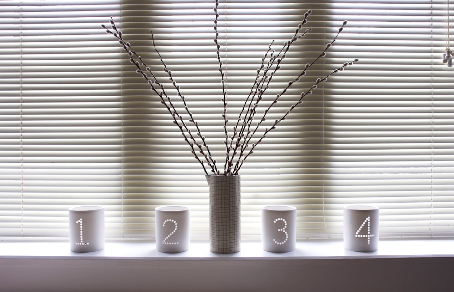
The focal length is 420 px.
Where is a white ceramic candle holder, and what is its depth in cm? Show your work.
Pixel: (86, 228)
Edge pixels: (86, 252), (87, 206)
Size in pixels = sqrt((87 - 86)^2 + (252 - 206)^2) = 46 px
Physical size: about 10.0 cm
Depth = focal length * physical size / size in pixels = 420 * 10.0 / 46 = 91.3 cm
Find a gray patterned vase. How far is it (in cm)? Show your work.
Pixel: (224, 213)
Edge pixels: (224, 175), (225, 252)
Size in pixels = sqrt((225 - 224)^2 + (252 - 175)^2) = 77 px
Physical size: about 16.5 cm
Depth = focal length * physical size / size in pixels = 420 * 16.5 / 77 = 90.0 cm
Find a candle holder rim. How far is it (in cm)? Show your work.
Pixel: (361, 207)
Edge pixels: (343, 207), (379, 208)
Size in pixels = sqrt((379 - 343)^2 + (208 - 207)^2) = 36 px
Physical size: about 7.9 cm
Depth = focal length * physical size / size in pixels = 420 * 7.9 / 36 = 92.2 cm
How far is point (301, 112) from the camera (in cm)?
98.5
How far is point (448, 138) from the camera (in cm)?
100.4
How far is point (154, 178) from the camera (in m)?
0.98
